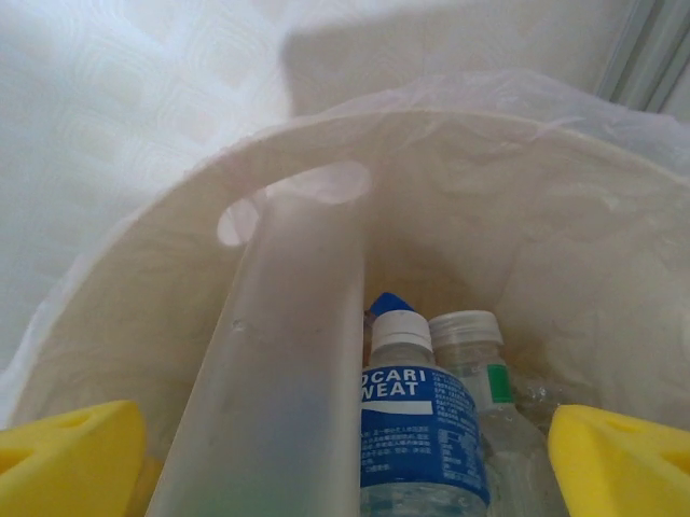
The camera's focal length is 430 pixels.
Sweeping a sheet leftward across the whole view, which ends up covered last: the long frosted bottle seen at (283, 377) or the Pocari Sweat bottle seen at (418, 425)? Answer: the long frosted bottle
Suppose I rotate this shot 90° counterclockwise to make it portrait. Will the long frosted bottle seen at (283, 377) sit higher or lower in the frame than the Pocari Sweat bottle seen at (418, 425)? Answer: lower
